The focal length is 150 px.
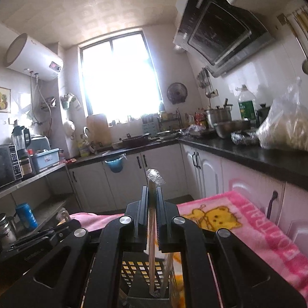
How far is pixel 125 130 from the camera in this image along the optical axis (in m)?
1.98

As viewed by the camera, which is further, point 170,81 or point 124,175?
point 170,81

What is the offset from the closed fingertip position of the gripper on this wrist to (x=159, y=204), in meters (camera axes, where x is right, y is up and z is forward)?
(0.005, 0.005, -0.035)

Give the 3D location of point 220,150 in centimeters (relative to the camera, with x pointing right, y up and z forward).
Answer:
(29.1, 1.7, 58.6)

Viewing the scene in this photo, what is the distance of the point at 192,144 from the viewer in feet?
3.40

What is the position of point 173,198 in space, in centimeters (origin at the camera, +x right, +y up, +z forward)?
(22.1, -49.7, 156.0)

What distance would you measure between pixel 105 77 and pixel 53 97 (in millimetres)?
854

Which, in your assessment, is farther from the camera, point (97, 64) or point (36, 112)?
point (97, 64)

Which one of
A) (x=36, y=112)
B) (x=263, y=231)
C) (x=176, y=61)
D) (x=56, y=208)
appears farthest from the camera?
(x=176, y=61)

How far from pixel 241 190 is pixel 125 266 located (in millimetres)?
512

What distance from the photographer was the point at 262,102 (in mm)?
799

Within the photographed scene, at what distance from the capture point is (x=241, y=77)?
3.095 feet

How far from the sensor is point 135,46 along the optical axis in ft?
6.23

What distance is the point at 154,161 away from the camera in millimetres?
1474

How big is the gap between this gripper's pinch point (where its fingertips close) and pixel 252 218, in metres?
0.40

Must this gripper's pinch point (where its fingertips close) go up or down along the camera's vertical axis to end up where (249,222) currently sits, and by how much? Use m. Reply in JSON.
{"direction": "down", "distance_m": 0.162}

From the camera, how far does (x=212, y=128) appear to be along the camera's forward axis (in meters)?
1.17

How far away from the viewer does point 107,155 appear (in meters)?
1.45

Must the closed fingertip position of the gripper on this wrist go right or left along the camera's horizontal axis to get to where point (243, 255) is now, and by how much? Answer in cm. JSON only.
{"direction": "right", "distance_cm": 4.5}

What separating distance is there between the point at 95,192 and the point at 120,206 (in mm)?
314

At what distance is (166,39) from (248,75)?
164.9 cm

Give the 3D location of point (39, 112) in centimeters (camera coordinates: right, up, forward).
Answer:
(-147.4, 54.1, 138.8)

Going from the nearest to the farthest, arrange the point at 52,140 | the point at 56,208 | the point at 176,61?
1. the point at 56,208
2. the point at 52,140
3. the point at 176,61

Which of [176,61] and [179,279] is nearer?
[179,279]

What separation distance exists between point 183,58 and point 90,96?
1554 mm

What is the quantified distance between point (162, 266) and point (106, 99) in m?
2.19

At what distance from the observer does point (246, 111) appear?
33.31 inches
